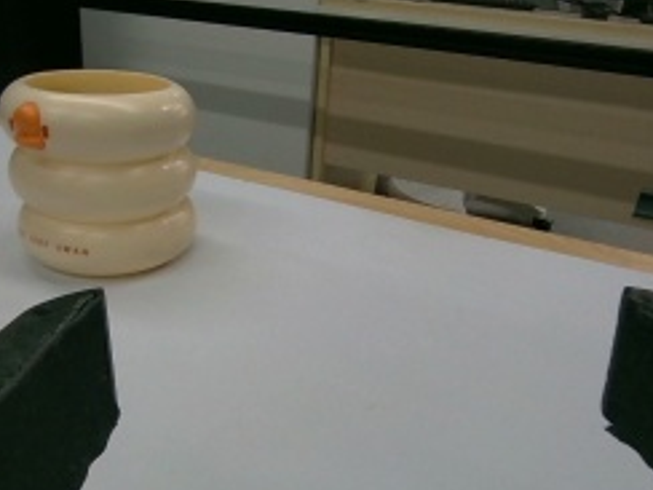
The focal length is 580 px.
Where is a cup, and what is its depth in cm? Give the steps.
Location: (105, 175)
Edges: (11, 176), (196, 169)
Size in the image = √((196 − 11)² + (176 − 169)²) = 185 px
Real size ≈ 9.6 cm
Distance = focal length × real size / size in the image = 580 × 9.6 / 185 = 30.1 cm
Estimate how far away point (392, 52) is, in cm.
139.1
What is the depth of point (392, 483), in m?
0.207
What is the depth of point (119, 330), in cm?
28.0
